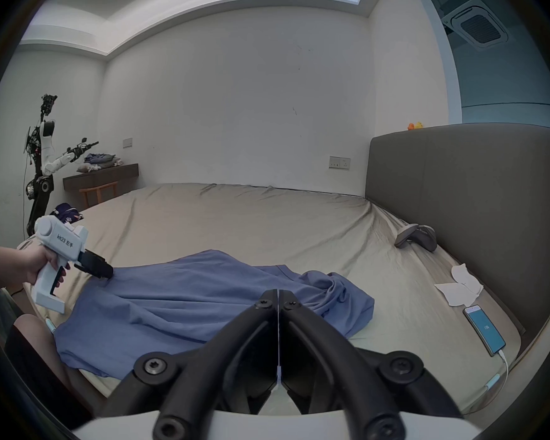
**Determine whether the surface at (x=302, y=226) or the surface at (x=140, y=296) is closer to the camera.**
The surface at (x=140, y=296).

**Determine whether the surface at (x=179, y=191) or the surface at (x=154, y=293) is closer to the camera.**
The surface at (x=154, y=293).

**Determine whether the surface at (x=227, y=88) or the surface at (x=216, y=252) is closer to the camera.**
The surface at (x=216, y=252).

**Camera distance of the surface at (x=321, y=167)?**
1376 mm.

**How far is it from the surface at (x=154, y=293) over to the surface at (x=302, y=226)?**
566 mm.

